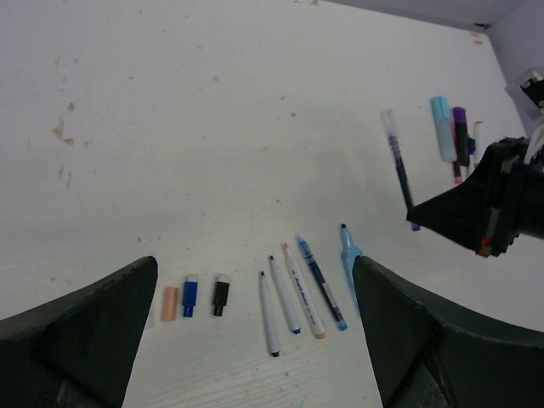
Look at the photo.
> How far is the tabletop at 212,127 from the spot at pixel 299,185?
0.124 metres
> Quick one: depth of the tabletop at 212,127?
0.385 metres
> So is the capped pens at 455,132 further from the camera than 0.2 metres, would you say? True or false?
true
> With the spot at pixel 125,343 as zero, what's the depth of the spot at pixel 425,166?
0.399 metres
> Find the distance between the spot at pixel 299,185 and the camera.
0.411 metres
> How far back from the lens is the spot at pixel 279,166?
0.407 metres
